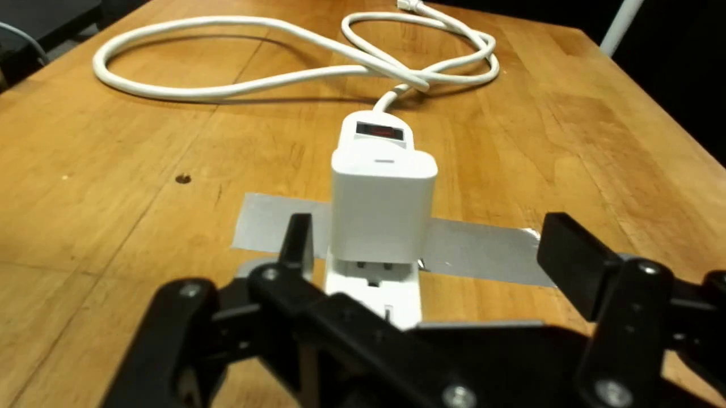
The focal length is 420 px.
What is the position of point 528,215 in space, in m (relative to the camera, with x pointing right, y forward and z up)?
(0.113, 0.288, -0.006)

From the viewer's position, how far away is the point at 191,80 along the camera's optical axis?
0.353m

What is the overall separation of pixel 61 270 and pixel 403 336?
0.624 ft

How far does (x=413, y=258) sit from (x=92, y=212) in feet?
0.576

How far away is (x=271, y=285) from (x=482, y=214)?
0.202 meters

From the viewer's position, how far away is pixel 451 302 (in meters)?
0.220

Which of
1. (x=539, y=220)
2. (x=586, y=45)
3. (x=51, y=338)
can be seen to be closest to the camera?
(x=51, y=338)

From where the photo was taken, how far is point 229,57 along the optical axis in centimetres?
40.0

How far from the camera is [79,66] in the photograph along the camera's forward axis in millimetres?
341

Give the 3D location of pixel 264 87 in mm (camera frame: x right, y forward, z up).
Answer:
(-80, 334, 95)

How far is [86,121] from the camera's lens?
28.6 centimetres

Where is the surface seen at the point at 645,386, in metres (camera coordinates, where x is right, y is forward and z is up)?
(0.046, 0.068, -0.030)

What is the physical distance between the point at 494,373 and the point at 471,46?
52.3 cm

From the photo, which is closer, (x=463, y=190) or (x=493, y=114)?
(x=463, y=190)

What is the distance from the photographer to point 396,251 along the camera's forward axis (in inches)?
6.94

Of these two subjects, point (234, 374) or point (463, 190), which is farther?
point (463, 190)

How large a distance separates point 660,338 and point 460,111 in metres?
0.330

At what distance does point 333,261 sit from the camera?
7.50 inches

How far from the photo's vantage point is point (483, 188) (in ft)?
0.993

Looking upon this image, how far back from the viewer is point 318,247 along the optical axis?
0.234 m

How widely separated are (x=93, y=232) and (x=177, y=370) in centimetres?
17.4

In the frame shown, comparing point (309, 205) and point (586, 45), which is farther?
point (586, 45)

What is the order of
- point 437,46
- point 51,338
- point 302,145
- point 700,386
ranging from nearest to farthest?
point 700,386 < point 51,338 < point 302,145 < point 437,46
